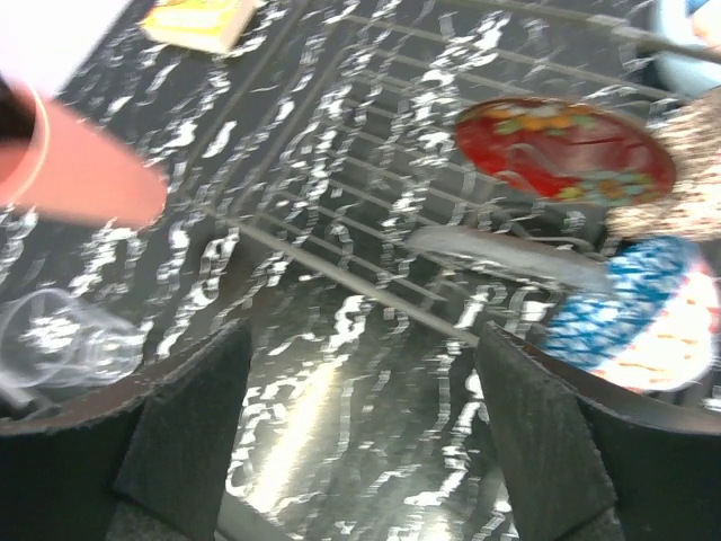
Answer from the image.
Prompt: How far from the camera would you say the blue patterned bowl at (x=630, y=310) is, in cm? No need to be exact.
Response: 32 cm.

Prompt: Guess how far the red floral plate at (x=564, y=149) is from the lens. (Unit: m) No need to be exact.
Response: 0.31 m.

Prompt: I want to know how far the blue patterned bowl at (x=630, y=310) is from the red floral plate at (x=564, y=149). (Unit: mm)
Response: 126 mm.

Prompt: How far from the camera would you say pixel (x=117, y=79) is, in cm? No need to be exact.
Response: 59 cm.

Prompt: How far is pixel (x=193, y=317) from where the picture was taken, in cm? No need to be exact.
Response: 44 cm.

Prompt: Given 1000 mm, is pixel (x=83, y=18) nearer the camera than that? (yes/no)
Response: Yes.

